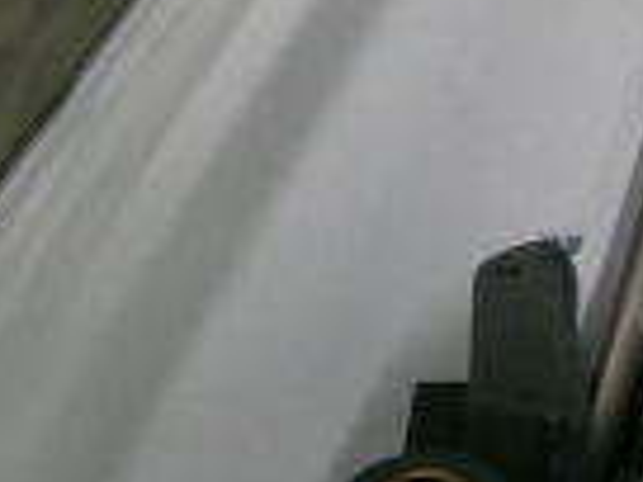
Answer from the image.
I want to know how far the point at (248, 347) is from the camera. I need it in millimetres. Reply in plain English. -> 119 millimetres from the camera.
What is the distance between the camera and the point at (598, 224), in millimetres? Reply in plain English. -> That's 121 millimetres.
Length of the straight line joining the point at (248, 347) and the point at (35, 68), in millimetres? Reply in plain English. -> My estimate is 43 millimetres.
